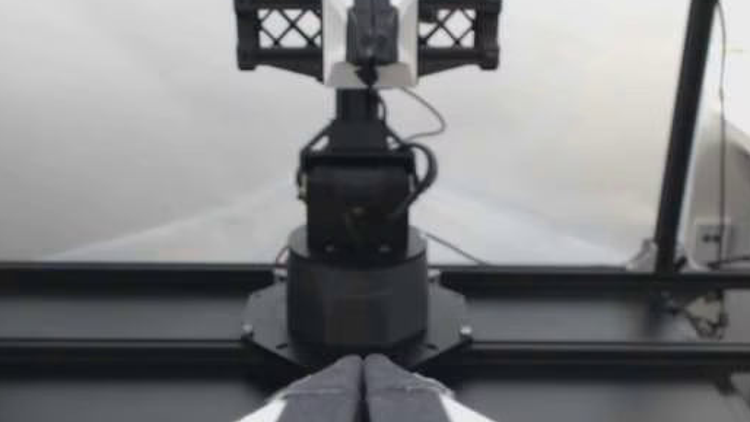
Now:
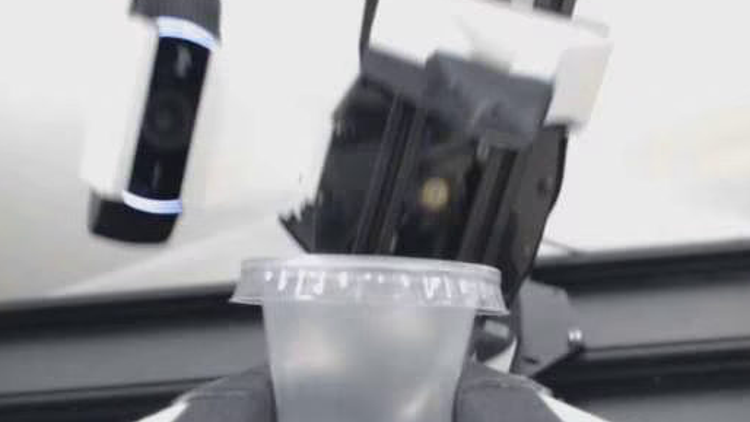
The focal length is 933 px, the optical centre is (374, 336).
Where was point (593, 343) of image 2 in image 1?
[479, 337]
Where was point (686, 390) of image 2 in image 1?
[541, 377]
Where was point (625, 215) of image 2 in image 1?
[521, 235]
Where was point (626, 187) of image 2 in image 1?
[524, 214]
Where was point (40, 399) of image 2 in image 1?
[50, 345]
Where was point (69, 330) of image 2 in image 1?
[64, 290]
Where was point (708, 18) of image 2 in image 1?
[596, 89]
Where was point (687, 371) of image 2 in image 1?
[545, 363]
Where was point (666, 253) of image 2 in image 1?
[545, 271]
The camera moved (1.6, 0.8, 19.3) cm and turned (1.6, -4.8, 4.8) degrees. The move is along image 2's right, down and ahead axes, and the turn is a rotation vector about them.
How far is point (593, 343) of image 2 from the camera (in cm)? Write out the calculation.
Same point in image 1: (479, 337)
Lens distortion: small
Without the rotation = (479, 337) rotated by (-1.6, 4.8, -4.8) degrees = (560, 351)
Parallax in x = 560 - 593 = -33 px
Pixels from centre = 560 - 374 = 186 px
Depth = (focal length · move right - pixels from centre · move ahead) / parallax = (933 · 1.6 - 186 · 19.3) / (-33) = (1492.8 - 3589.8) / (-33) = -2097 / (-33) = 63.5 cm
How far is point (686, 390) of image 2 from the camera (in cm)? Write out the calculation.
Same point in image 1: (541, 377)
Lens distortion: small
Without the rotation = (541, 377) rotated by (-1.6, 4.8, -4.8) degrees = (627, 386)
Parallax in x = 627 - 686 = -59 px
Pixels from centre = 627 - 374 = 253 px
Depth = (focal length · move right - pixels from centre · move ahead) / parallax = (933 · 1.6 - 253 · 19.3) / (-59) = (1492.8 - 4882.9) / (-59) = -3390.1 / (-59) = 57.5 cm
